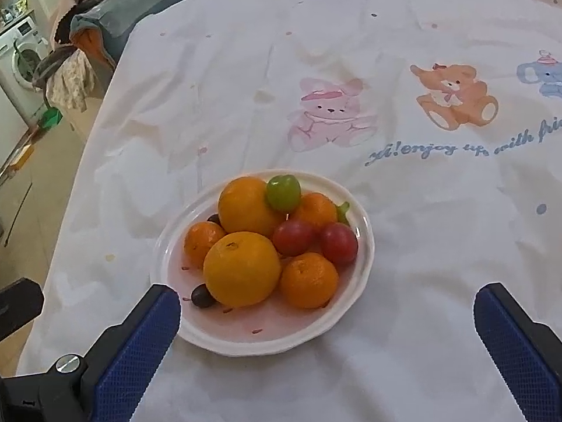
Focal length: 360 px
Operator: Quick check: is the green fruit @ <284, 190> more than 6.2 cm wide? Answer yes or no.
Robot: no
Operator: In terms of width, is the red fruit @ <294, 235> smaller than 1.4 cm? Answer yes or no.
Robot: no
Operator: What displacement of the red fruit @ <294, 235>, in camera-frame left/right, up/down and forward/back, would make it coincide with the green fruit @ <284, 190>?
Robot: left: 1.0 cm, up: 3.5 cm, forward: 2.0 cm
